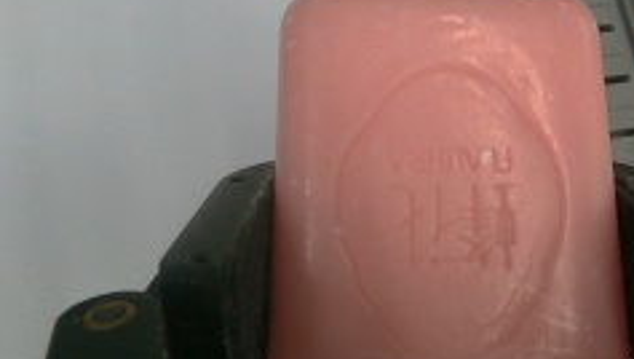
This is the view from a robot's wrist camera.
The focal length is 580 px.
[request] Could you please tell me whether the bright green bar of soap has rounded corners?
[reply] Yes, but the soap is pink.
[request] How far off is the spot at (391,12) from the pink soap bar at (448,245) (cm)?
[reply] Around 3.5 cm.
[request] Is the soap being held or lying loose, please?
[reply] Held between dark gripper jaws.
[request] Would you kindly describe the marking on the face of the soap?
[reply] It has an oval outline with upside-down lettering and characters inside.
